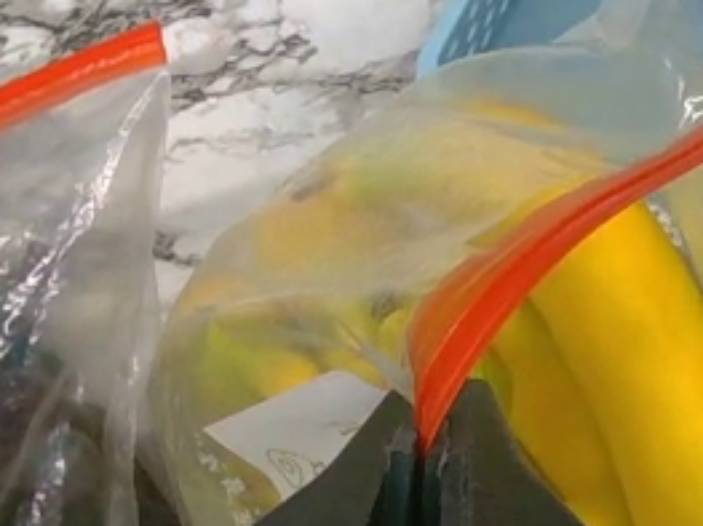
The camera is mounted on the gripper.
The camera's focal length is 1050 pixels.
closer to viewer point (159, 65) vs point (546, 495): point (546, 495)
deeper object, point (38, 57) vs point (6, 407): point (38, 57)
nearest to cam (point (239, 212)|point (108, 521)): point (108, 521)
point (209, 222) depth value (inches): 15
